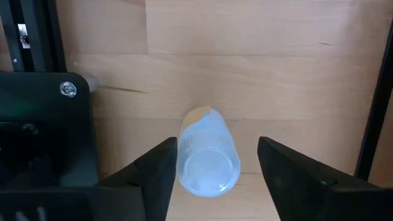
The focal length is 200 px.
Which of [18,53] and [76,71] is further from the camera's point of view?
[76,71]

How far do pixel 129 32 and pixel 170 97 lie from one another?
52 mm

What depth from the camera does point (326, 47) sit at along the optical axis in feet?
0.457

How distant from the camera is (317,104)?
15.1 cm

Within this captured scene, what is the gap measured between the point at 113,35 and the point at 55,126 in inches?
2.83

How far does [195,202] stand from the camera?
174mm

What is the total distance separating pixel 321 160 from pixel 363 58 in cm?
8.4

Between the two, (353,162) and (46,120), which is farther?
(353,162)

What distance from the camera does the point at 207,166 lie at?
3.59 inches

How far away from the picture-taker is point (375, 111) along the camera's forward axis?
0.151m

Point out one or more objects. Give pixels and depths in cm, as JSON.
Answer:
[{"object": "white medicine bottle", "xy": [209, 156], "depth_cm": 9.1}]

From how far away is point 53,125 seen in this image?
12.7 cm

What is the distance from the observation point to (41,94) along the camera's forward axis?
122 millimetres

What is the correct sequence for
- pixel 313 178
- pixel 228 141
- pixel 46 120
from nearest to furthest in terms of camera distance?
pixel 313 178 → pixel 228 141 → pixel 46 120

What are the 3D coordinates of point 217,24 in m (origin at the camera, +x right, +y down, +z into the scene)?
(0.013, -0.060, 0.135)

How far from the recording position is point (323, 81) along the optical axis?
14.6 cm

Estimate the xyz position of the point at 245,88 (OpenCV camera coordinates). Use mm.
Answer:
(35, -18, 147)
